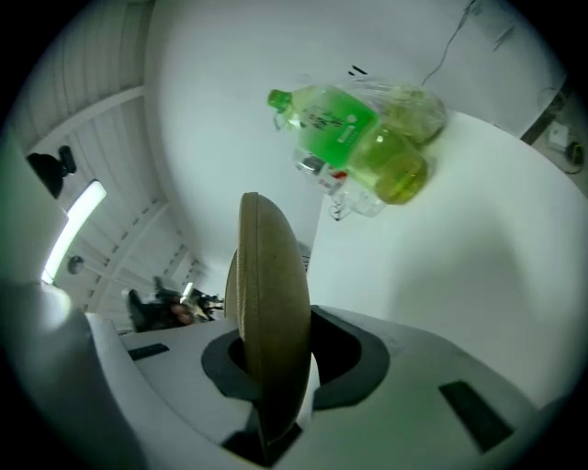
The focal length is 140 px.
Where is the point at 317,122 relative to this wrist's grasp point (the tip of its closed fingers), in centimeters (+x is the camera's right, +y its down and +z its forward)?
(3.4, -20.8, 4.6)

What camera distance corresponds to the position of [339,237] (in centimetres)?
41.5

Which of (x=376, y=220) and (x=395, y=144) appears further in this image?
(x=376, y=220)

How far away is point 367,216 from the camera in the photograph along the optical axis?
0.304m

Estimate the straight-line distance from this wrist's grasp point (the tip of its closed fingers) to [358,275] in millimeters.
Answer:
216

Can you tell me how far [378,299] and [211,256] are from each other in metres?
3.563

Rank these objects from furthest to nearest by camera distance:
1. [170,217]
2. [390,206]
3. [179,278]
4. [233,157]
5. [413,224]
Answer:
1. [179,278]
2. [170,217]
3. [233,157]
4. [390,206]
5. [413,224]

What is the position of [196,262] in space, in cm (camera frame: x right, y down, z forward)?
(-334.5, 79.5, 397.9)

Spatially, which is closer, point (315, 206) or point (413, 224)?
point (413, 224)

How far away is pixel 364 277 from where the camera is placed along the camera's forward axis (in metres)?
0.255

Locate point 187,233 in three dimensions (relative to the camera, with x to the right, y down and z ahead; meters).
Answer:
(-2.248, -0.095, 2.427)

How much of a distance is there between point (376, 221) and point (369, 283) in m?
0.137

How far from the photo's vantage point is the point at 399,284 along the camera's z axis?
6.97 inches

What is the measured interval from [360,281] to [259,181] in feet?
3.883

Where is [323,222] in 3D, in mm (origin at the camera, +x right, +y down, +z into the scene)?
(118, -68, 596)

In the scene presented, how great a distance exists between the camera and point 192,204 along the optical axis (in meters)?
1.636

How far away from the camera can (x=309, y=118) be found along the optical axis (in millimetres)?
151

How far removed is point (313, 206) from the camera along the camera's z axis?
1.262 meters

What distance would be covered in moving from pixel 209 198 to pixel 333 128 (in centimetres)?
177.0

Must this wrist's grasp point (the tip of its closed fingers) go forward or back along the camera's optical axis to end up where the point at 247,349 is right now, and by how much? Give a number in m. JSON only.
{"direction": "back", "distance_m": 0.049}

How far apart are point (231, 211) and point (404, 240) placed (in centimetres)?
172.7

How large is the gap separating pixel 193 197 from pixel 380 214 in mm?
2044

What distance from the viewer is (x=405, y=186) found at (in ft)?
0.629

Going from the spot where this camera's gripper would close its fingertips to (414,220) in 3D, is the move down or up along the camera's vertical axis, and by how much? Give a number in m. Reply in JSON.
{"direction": "up", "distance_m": 0.082}

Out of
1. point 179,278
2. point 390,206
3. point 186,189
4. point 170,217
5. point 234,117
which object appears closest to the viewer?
point 390,206

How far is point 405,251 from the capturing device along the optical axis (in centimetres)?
18.8
